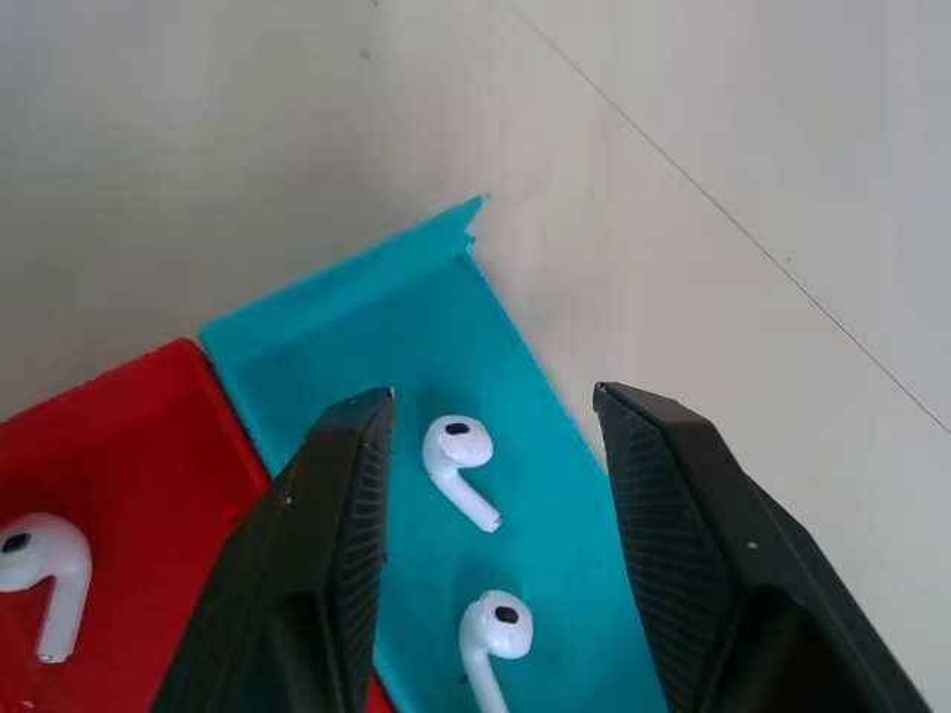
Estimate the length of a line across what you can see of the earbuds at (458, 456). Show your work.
Real size ~ 2.6 cm
Edge pixels: (453, 414), (465, 516)
Size in pixels = sqrt((465 - 453)**2 + (516 - 414)**2) = 103 px
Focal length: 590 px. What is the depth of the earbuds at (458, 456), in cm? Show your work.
Distance from the camera = focal length * real size / size in pixels = 590 * 2.6 / 103 = 14.9 cm
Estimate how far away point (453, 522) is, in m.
0.154
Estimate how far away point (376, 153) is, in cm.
17.1
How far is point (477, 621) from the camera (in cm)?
14.0
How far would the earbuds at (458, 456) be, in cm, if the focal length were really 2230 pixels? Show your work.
Distance from the camera = focal length * real size / size in pixels = 2230 * 2.6 / 103 = 56.3 cm
